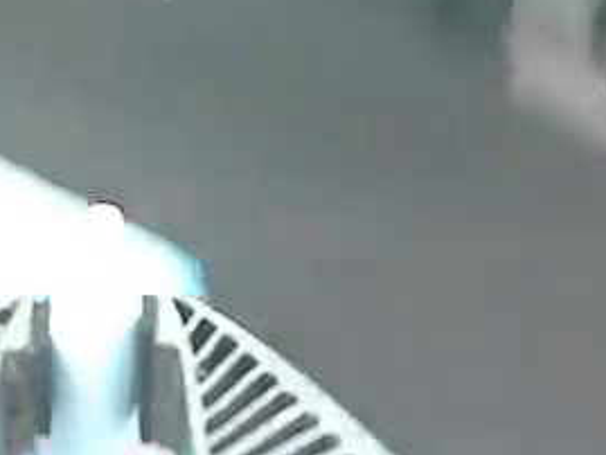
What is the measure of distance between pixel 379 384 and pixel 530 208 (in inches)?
4.70

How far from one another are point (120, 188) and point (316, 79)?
4.59 inches

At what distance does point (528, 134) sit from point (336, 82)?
9.1 centimetres

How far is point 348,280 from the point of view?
425 mm

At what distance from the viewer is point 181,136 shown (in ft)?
1.458

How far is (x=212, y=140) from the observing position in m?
0.447

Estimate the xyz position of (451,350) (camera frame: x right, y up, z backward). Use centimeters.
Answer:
(5.7, -4.7, -41.9)

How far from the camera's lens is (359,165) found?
460 mm

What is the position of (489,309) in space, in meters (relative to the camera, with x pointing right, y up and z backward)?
(0.074, -0.032, -0.434)

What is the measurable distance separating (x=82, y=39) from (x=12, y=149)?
73mm

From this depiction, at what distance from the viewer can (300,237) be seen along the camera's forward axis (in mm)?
430

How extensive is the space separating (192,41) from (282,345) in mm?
160

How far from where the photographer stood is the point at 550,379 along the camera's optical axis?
423 millimetres

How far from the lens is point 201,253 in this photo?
1.357 feet

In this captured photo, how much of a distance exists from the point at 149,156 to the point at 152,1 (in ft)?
0.318

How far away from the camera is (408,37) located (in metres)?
0.515

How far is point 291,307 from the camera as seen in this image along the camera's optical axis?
410 mm

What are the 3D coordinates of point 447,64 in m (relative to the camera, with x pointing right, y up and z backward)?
(0.070, 0.080, -0.510)
